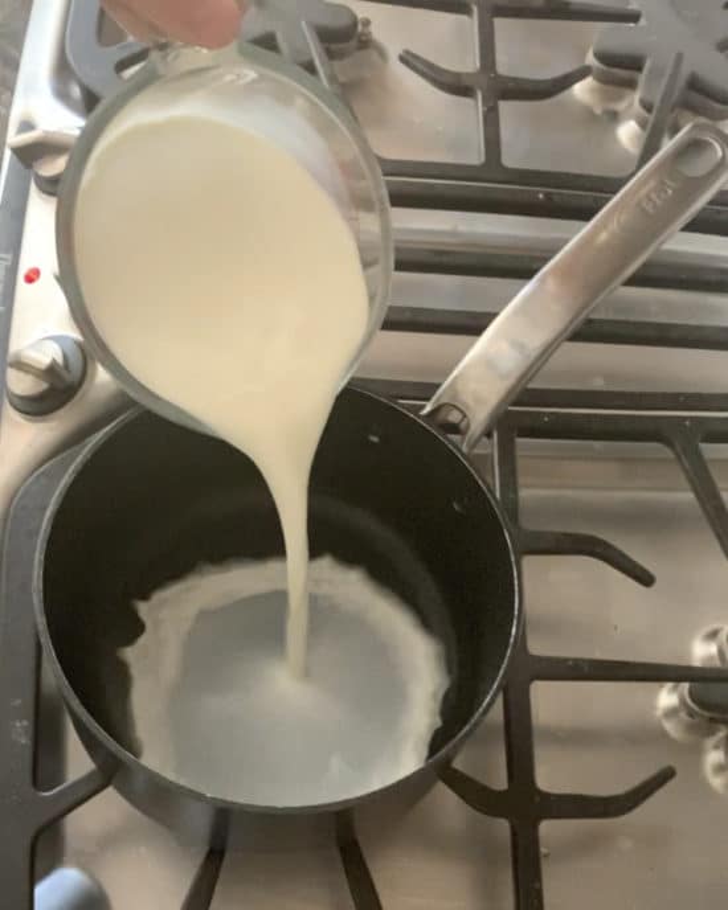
**10 cm wide hole, the saucepan interior pass or not**
Nope

**the glass measuring cup, width
Use cm.**
11.3 cm

